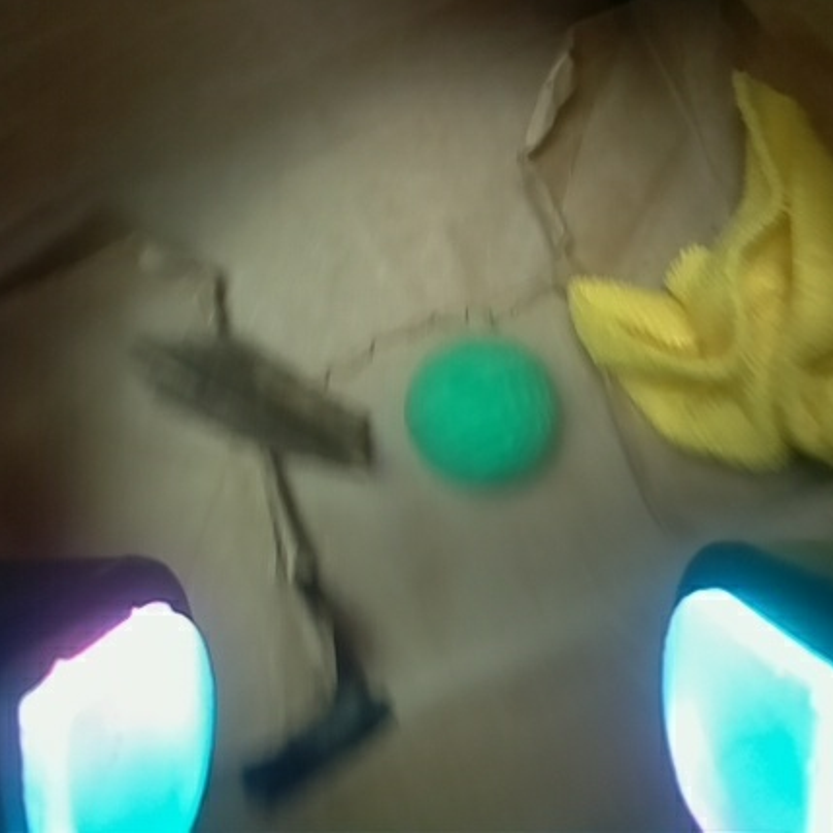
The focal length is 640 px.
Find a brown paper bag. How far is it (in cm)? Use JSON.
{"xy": [309, 18], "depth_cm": 16.6}
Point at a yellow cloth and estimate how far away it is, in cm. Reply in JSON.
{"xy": [793, 338], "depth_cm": 13.9}
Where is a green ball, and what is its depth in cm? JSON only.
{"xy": [482, 410], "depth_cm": 18.0}
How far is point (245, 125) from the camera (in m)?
0.180
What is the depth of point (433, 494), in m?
0.187
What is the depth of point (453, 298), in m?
0.188
